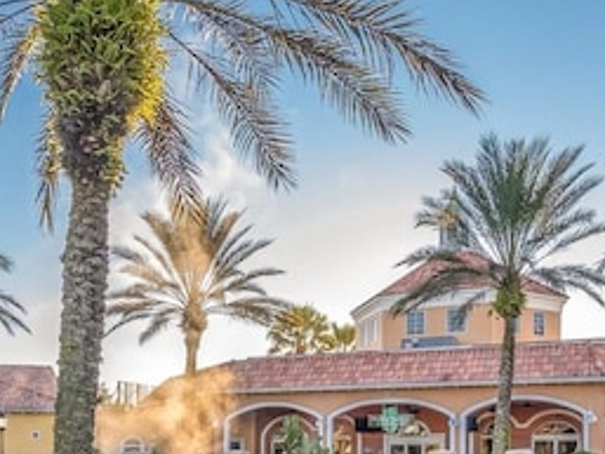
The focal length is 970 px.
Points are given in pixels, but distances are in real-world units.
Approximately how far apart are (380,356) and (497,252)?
45.4 feet

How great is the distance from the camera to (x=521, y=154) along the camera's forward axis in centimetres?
2435

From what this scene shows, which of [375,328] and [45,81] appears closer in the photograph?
[45,81]

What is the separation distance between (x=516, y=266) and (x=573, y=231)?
172 centimetres

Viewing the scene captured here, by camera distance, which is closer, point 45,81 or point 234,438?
point 45,81

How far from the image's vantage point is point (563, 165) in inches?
961

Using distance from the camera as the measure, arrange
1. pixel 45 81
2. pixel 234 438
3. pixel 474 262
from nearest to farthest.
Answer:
pixel 45 81 < pixel 474 262 < pixel 234 438

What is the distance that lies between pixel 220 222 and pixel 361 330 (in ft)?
56.0

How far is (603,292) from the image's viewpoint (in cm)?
2500

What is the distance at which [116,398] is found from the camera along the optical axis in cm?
3900

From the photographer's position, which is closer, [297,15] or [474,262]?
[297,15]

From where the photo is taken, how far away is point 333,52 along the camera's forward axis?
12.5m

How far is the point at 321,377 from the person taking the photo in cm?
3744

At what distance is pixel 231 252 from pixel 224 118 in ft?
65.8

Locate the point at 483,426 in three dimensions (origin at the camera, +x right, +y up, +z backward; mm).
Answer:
(7064, -7792, -37203)

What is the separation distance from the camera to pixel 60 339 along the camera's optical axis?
9.72 m

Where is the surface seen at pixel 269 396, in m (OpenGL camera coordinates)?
(-1.32, -6.85, -38.60)

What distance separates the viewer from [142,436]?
37.7 m

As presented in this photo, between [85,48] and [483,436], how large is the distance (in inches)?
1199

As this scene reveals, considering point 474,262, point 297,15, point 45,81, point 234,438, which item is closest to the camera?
point 45,81

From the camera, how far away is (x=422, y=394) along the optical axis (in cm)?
3579

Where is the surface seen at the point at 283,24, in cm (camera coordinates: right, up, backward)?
(-23, 243, -1231)

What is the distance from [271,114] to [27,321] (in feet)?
69.2
